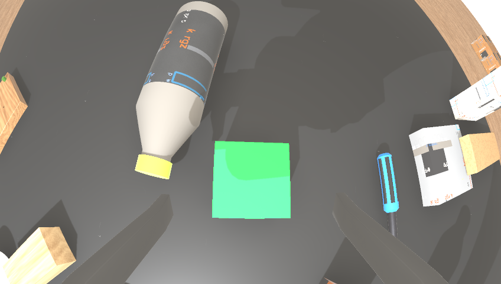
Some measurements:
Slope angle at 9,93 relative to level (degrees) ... 0
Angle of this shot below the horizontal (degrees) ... 73
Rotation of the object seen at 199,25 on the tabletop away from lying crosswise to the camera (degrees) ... 81
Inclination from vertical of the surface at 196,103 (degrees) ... 26
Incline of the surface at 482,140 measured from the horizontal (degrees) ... 9
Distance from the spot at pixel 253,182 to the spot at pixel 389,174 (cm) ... 15.1
